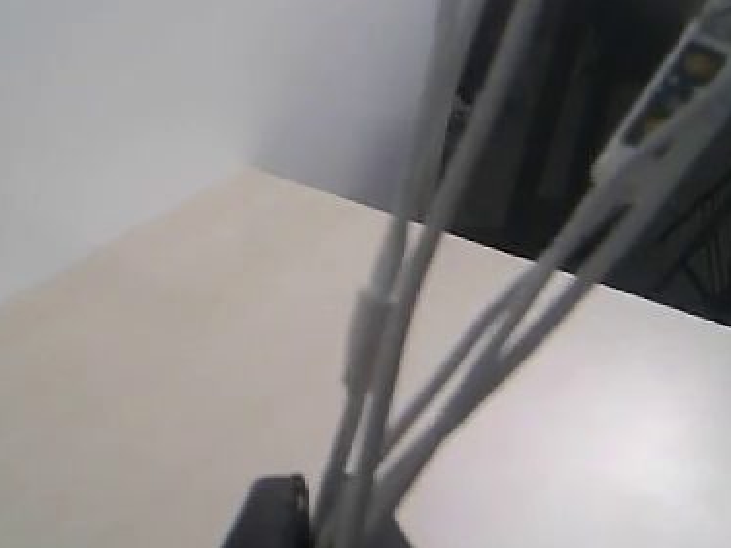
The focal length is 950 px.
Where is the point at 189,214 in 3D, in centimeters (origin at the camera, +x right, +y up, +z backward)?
(-17.9, 6.0, -96.4)

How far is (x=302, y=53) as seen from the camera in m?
1.09

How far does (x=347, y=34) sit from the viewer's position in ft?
3.85

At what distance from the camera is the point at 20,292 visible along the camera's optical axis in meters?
0.78

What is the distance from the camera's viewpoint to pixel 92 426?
0.66m

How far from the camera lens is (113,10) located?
2.524 ft

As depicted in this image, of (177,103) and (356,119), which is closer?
(177,103)

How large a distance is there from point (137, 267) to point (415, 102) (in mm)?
727

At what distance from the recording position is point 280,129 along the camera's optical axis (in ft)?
3.62

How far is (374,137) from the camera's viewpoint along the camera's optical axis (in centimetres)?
136.9

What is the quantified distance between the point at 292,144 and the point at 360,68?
0.561 feet

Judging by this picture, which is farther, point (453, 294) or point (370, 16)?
point (370, 16)

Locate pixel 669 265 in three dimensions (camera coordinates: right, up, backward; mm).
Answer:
(830, 23, -2696)

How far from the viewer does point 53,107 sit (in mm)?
741

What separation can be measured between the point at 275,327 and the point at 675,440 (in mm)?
328

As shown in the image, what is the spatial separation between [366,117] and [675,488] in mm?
758

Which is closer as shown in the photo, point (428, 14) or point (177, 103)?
point (177, 103)

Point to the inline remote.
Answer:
[685,72]
